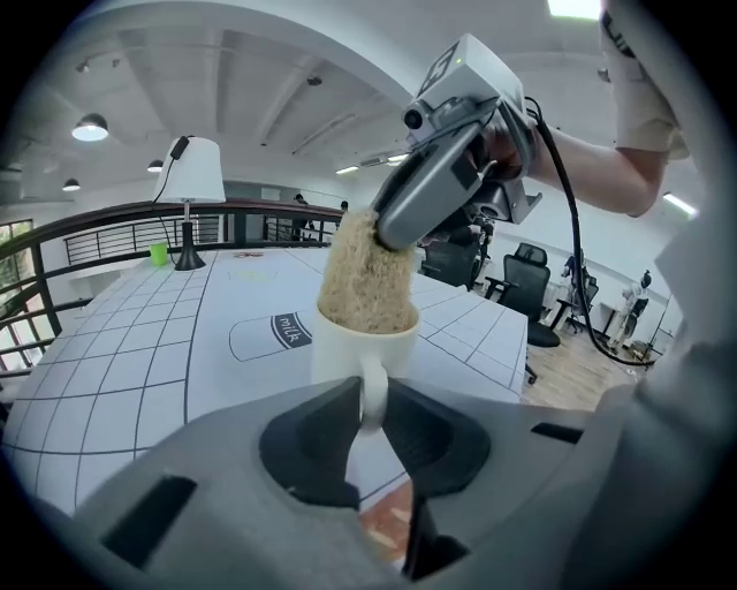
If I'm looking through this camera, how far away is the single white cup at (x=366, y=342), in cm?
10.8 cm
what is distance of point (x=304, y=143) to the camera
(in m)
3.781 m
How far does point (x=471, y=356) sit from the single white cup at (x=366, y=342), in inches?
8.4 in
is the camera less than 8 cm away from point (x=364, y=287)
No
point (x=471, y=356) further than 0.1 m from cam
Yes
